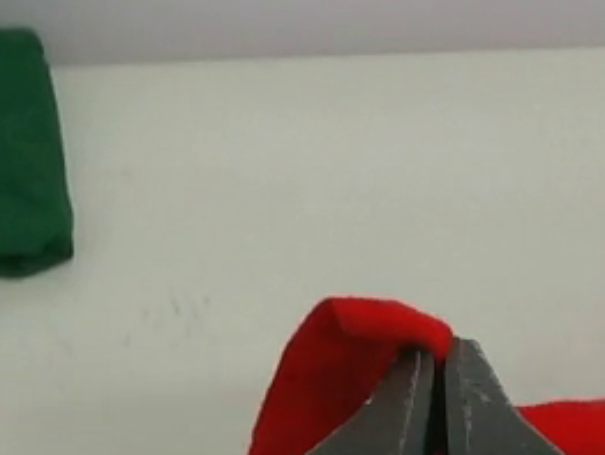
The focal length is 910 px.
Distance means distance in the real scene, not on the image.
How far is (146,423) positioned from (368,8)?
35.5 centimetres

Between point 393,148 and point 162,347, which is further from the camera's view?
point 393,148

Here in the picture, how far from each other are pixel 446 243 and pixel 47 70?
308 millimetres

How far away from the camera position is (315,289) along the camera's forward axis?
628 millimetres

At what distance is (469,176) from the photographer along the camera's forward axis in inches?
27.28

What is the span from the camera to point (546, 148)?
71.4 centimetres

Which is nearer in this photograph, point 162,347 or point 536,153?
point 162,347

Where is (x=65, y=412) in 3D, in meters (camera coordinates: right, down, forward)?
(-0.143, 0.112, 0.570)

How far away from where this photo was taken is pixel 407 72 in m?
0.752

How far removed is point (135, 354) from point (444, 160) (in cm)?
27.1

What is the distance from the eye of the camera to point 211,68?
740 mm

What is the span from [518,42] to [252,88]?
230 mm

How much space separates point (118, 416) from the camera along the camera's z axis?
0.570 metres

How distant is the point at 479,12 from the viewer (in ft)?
2.414

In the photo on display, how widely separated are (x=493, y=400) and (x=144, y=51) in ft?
2.122

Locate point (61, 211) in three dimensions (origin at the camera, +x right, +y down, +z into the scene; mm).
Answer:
(-155, -9, 614)

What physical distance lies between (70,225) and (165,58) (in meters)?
0.179

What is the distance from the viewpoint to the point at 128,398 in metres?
0.578

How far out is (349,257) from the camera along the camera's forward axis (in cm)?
64.4

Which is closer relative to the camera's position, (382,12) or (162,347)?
(162,347)

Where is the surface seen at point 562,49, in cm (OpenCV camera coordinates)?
(22.3, -15.5, 78.3)
